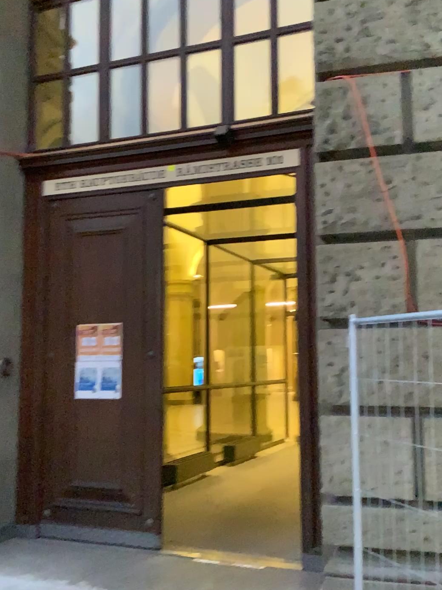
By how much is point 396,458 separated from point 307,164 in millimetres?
1773

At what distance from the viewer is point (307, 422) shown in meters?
3.98

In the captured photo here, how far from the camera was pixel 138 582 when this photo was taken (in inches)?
172

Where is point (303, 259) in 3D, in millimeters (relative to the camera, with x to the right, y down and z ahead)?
(495, -209, 4045)

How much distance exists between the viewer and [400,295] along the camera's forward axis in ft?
12.8

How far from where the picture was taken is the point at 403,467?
370 cm

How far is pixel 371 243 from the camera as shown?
3.98 metres

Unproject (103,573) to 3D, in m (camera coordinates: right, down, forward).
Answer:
(-0.79, 1.87, 4.58)

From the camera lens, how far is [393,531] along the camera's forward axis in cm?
371

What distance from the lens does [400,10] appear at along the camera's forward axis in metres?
4.07

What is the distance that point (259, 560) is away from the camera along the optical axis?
4.75 meters

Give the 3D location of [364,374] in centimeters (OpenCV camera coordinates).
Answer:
(79, 44, 376)

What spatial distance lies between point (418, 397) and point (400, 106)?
171 centimetres

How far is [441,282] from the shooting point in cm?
386

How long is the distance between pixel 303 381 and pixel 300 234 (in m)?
0.87
